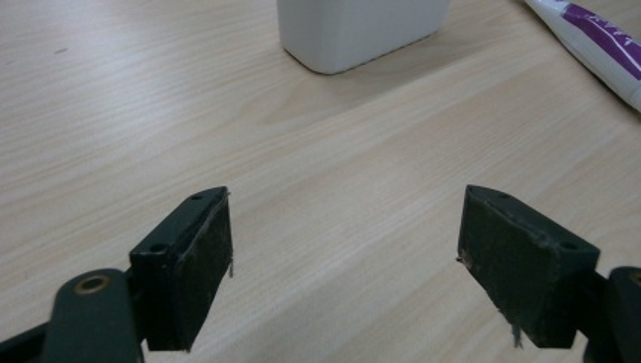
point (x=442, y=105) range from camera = 0.236m
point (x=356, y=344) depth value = 0.137m
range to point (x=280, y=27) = 0.250m
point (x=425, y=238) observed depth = 0.170m
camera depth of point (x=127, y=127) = 0.202m
